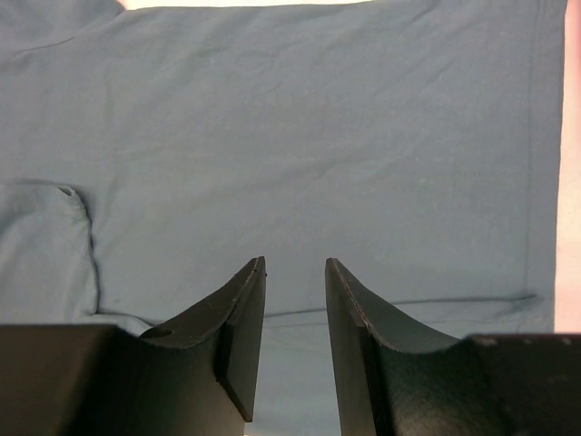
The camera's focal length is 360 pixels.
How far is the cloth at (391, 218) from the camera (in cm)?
32.2
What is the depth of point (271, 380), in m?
0.32
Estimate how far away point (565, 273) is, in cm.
29.6
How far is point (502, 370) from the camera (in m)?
0.03
